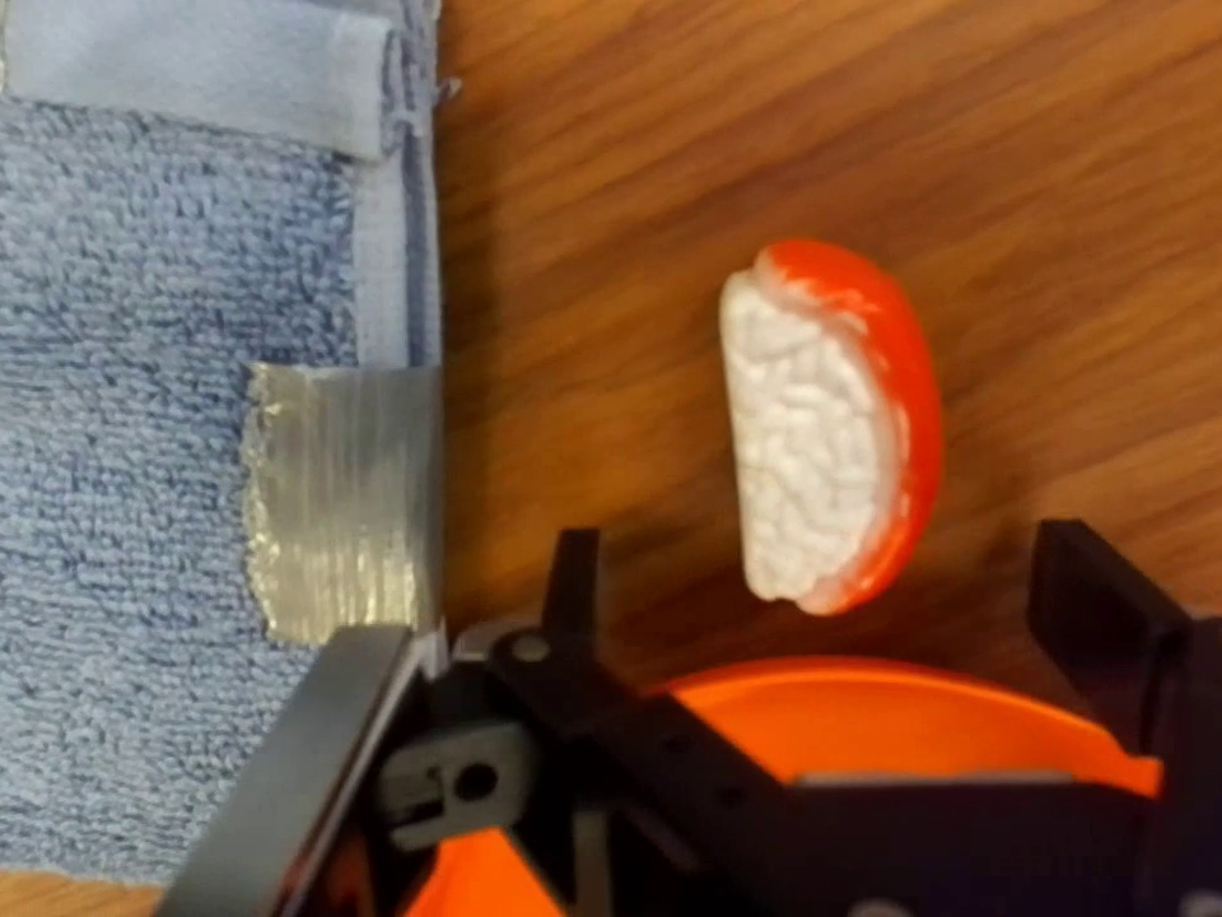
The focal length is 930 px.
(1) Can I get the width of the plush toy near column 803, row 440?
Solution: That'd be about 32 mm.
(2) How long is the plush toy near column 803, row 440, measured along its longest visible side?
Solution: 57 mm.
